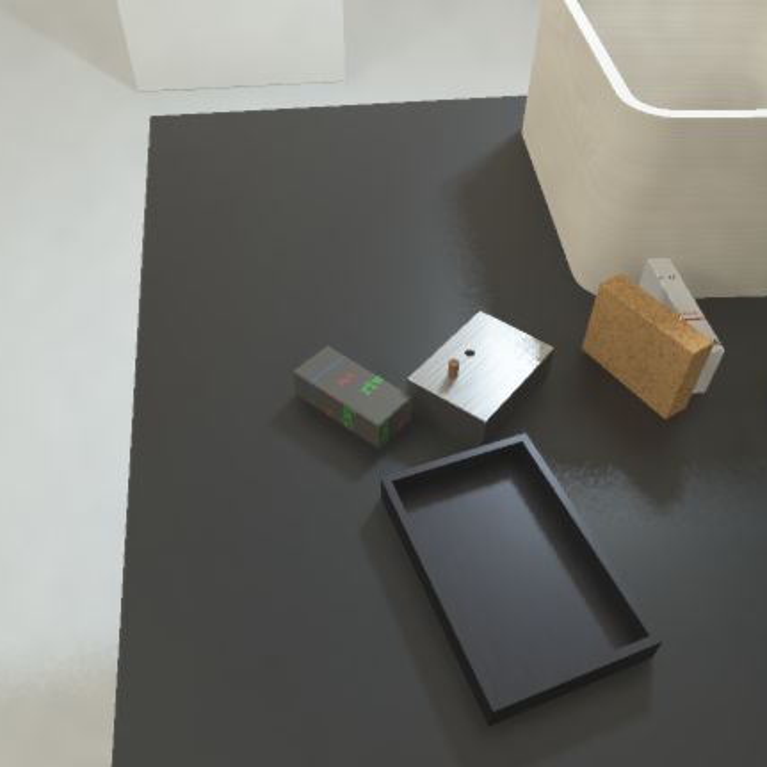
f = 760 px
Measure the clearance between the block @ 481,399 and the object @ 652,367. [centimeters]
3.7
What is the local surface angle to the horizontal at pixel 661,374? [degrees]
90
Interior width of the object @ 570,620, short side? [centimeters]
7.9
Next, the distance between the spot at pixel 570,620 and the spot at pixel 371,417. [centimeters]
15.4
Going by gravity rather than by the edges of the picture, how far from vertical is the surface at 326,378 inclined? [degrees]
89
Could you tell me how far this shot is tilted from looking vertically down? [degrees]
44
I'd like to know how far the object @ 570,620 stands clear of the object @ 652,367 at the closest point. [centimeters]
9.1
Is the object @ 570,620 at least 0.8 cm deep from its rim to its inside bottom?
Yes
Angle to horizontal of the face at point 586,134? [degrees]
90
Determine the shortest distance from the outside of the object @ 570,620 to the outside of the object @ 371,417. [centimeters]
3.2
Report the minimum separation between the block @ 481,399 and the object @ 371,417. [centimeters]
0.5
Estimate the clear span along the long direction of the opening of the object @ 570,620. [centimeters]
12.6
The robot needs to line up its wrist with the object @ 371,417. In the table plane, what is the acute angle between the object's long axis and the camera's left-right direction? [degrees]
40
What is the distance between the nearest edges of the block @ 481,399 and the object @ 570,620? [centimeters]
0.9
